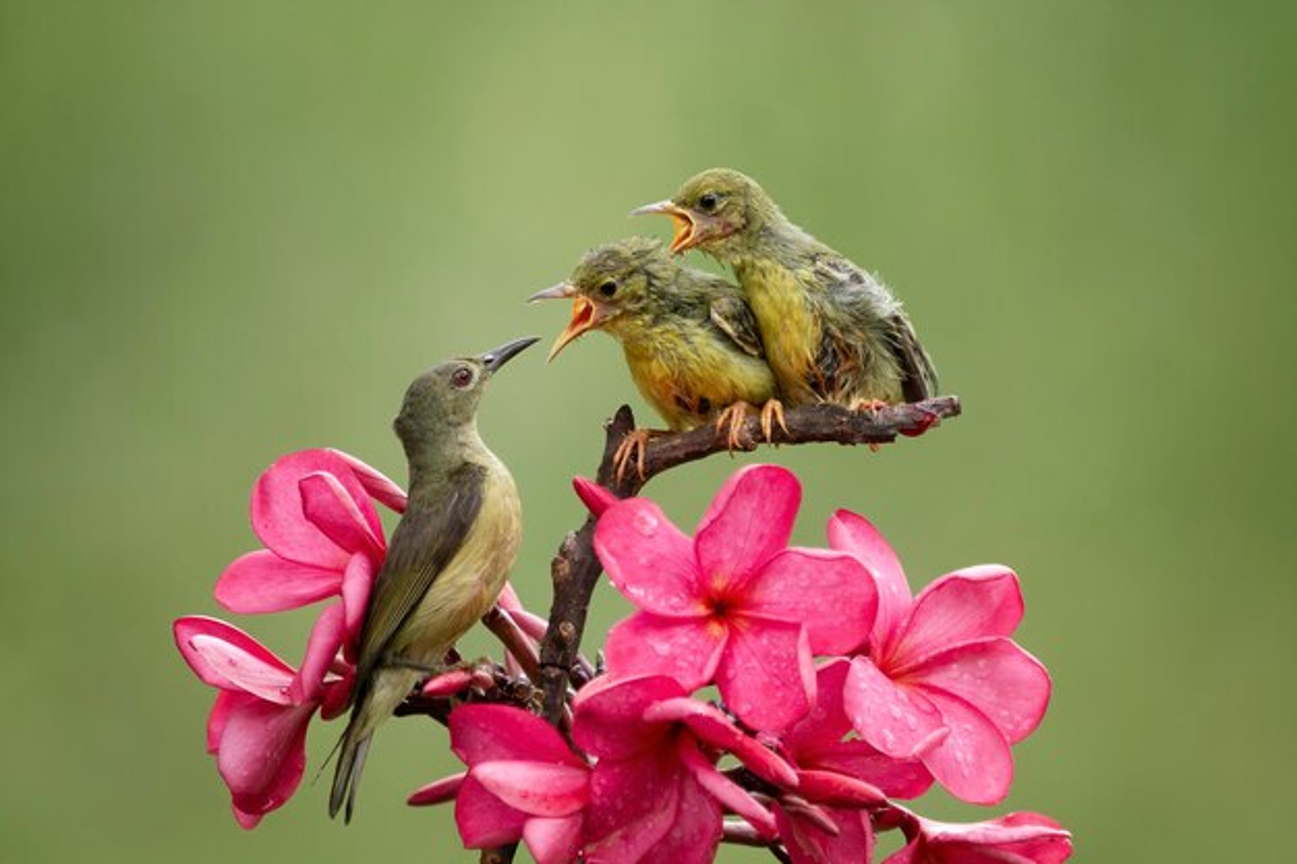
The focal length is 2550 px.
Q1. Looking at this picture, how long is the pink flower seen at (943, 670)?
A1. 6.3 centimetres

